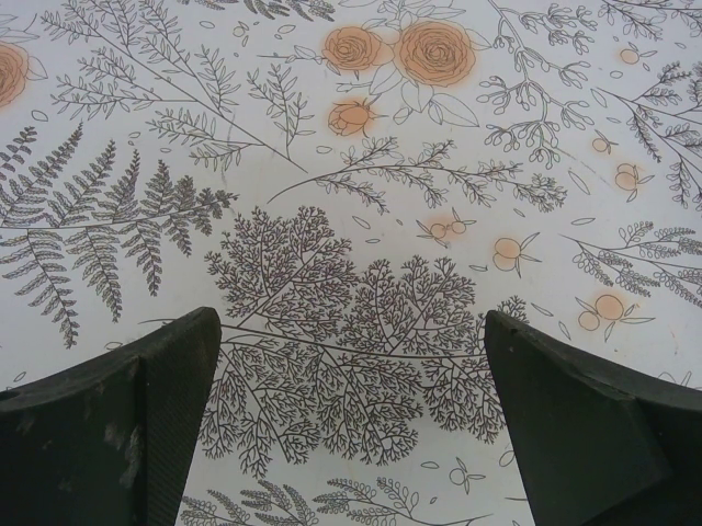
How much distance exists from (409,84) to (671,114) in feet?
0.41

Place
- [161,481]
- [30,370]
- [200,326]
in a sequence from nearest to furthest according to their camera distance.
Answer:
[161,481] → [200,326] → [30,370]

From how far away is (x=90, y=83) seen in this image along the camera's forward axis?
0.20 meters

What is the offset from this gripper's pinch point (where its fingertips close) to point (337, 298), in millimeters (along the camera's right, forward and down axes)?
(-5, 28, -4)

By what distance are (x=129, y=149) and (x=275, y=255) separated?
85mm

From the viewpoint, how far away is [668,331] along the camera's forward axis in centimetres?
17.5

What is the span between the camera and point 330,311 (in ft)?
0.58

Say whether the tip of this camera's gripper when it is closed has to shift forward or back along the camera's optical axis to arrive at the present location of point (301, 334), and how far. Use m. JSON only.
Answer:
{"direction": "forward", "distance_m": 0.024}

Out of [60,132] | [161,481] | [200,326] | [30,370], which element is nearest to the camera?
[161,481]

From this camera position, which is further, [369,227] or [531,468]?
[369,227]

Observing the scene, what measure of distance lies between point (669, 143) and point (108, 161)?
0.26m

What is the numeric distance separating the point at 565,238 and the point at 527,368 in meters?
0.09

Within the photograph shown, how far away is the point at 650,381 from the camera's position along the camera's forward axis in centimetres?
8.7

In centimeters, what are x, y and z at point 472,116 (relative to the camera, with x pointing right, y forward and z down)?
(5.9, 20.1, -6.9)

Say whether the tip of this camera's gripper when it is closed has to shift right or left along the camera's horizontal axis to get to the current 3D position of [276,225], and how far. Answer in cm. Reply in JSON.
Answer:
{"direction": "left", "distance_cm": 3.1}

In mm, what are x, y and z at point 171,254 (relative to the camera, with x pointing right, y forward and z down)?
(-74, 182, -4)

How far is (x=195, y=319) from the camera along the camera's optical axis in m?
0.13

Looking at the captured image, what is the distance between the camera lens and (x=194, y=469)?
6.29 inches

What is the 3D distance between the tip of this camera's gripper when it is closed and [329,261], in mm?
39

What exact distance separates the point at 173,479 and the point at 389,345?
92mm

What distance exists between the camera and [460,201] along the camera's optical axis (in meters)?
0.19

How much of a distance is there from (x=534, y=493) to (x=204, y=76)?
21.3cm

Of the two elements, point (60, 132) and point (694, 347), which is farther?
point (60, 132)

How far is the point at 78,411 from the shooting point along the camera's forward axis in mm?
67

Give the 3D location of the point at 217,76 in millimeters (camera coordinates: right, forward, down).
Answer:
(-62, 206, -91)

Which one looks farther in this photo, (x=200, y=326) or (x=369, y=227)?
(x=369, y=227)

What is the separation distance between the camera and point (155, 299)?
0.579 ft
